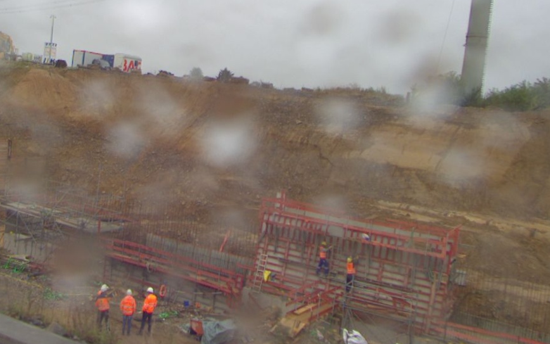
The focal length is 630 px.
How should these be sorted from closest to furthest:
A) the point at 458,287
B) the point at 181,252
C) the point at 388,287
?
the point at 388,287
the point at 458,287
the point at 181,252

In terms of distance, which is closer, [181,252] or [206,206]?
[181,252]

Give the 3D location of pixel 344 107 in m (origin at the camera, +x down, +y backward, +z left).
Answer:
(-6.33, -65.54, -6.76)

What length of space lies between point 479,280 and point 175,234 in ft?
65.7

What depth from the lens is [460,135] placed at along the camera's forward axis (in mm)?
58710

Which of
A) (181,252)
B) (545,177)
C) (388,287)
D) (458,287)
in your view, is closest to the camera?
(388,287)

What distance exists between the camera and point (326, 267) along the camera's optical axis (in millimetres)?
34711

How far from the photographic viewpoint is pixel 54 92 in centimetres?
6545

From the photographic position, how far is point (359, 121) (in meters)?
63.2

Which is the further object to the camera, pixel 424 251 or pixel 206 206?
pixel 206 206

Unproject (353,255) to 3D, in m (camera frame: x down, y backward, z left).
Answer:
(4.24, -34.60, -3.98)

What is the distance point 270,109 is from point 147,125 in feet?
43.2

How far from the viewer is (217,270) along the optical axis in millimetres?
40695

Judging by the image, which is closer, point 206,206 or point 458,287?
point 458,287

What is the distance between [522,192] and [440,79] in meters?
21.6

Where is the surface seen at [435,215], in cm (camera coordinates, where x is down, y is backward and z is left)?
(315, -5147, -1206)

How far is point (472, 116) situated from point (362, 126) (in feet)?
31.2

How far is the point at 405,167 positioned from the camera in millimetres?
57060

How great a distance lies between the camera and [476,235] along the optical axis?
46.4m

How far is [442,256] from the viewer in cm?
3215

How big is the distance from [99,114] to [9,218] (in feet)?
80.4

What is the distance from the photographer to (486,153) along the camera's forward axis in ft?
185

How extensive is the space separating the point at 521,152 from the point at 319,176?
16.4 m
